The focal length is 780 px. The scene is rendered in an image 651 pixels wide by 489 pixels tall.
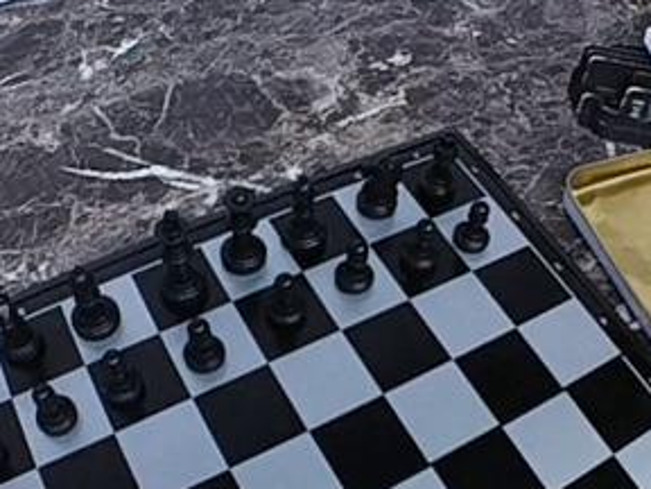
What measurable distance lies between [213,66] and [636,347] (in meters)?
0.27

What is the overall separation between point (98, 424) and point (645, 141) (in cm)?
21.3

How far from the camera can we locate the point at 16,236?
345mm

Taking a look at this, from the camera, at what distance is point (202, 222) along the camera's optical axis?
329 millimetres

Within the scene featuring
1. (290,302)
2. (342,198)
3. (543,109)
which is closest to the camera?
(290,302)

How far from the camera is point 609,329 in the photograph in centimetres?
30.5

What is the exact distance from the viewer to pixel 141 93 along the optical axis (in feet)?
1.33

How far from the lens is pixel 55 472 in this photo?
25.7 cm

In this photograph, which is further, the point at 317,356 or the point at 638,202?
the point at 638,202

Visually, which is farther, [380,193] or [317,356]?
[380,193]

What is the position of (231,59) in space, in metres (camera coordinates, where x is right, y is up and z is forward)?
(-0.053, 0.103, 0.426)

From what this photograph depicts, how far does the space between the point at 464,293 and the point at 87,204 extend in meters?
0.18

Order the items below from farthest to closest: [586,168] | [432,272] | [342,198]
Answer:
1. [586,168]
2. [342,198]
3. [432,272]

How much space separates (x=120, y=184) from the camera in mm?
365

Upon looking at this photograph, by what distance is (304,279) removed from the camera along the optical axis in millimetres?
313

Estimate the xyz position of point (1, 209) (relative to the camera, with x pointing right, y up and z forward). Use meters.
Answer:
(-0.157, 0.018, 0.355)

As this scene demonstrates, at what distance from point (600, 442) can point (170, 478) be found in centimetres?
15.8

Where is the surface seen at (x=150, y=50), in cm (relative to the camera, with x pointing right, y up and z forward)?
(-10.1, 11.1, 43.1)

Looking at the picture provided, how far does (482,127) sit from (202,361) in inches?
7.95

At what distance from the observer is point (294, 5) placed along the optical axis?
0.46m

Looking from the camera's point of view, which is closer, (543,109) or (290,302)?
(290,302)

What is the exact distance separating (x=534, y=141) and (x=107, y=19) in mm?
263

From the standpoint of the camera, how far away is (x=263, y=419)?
0.898 ft
